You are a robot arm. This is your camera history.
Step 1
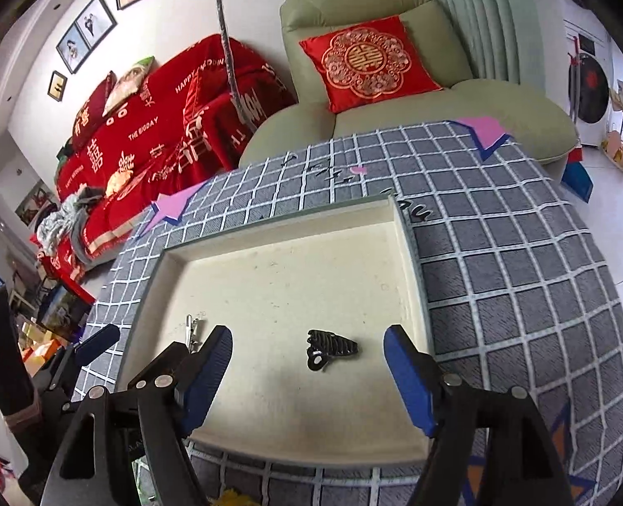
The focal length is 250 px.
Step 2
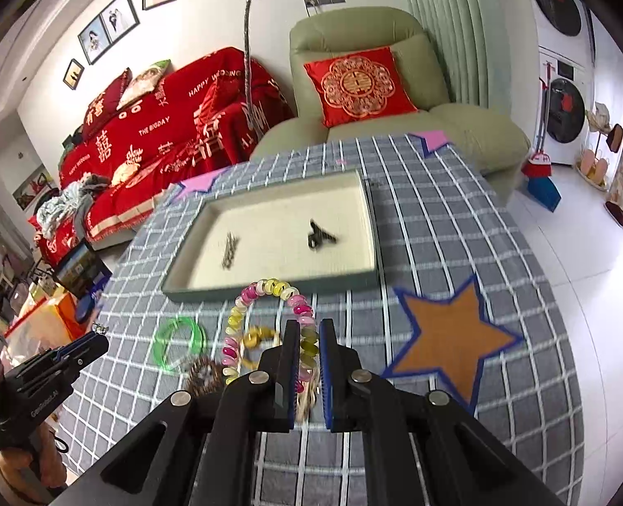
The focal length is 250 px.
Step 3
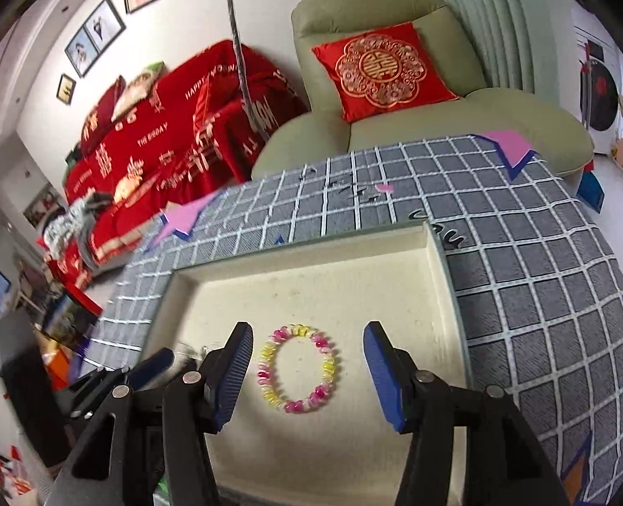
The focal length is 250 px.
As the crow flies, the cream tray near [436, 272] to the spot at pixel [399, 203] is 10.8 cm.
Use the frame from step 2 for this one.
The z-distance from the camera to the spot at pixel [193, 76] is 122.8 cm.
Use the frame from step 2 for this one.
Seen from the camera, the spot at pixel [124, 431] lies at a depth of 20.0 cm.
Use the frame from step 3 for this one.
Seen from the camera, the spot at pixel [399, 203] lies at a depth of 26.8 cm.
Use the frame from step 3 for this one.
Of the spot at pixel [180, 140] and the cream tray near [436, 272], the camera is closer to the cream tray near [436, 272].
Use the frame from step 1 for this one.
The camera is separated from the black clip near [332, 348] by 17.0 cm.
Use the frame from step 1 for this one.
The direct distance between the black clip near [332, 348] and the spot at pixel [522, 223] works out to 22.2 cm.
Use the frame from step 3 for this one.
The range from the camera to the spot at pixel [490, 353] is 13.9 cm.
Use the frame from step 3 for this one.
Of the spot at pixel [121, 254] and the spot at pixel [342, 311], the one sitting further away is the spot at pixel [121, 254].
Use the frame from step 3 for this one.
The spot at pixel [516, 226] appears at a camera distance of 19.5 cm.
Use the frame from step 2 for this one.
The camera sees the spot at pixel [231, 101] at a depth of 108.6 cm.
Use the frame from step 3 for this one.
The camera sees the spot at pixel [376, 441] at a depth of 12.9 cm.
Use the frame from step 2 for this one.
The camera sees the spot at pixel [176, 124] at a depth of 138.7 cm.
